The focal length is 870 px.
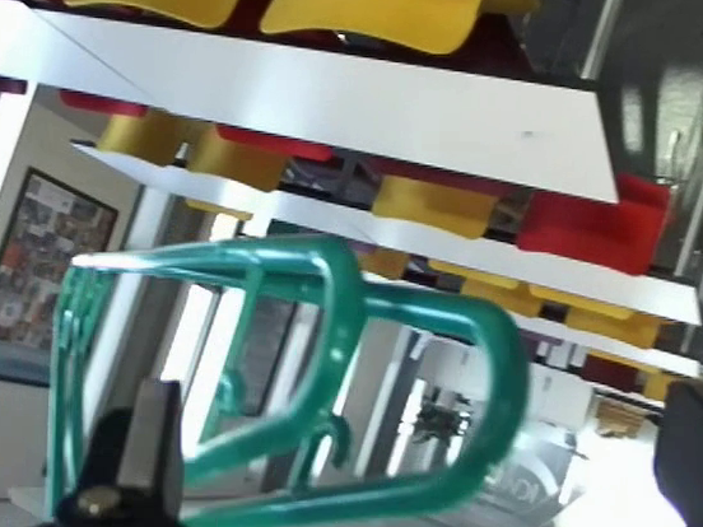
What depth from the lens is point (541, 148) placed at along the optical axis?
7.285ft

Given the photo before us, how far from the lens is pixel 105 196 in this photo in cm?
576.9

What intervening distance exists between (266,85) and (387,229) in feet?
5.550

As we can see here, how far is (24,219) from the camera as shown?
201.35 inches

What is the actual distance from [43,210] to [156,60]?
3.073 m

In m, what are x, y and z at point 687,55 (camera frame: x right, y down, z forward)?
(1.144, -0.717, 3.229)

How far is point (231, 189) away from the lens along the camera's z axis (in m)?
4.383

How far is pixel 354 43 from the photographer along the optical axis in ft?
6.651

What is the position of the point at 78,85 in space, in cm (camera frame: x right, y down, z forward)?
(-98.9, -64.3, 308.3)

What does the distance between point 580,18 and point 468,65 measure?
1.310 m

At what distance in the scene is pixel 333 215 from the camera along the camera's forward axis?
4.244 m

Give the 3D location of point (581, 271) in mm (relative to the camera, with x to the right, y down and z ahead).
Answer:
(874, 37, 3515)

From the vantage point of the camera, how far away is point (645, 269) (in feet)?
10.445

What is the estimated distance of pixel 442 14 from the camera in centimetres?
176.7

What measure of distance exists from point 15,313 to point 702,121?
3.887 metres

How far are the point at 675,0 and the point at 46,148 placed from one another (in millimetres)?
3634

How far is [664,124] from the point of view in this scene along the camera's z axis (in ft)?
12.829

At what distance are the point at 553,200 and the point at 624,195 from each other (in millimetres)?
239
